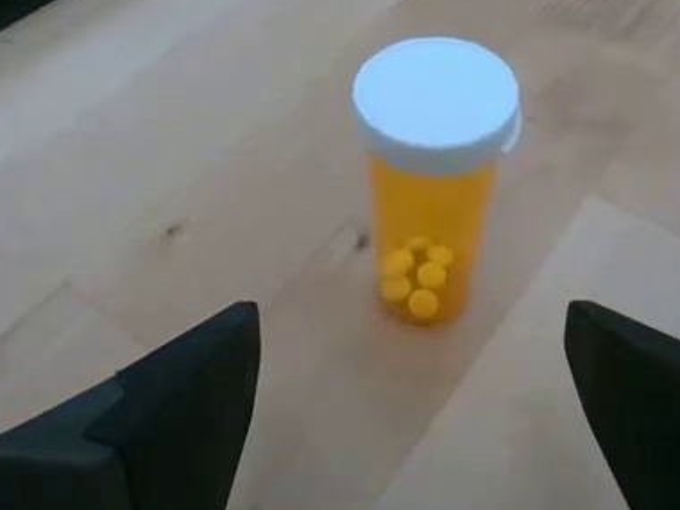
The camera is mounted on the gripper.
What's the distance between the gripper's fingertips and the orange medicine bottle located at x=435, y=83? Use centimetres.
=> The Euclidean distance from the gripper fingertips to the orange medicine bottle is 4.6 centimetres.
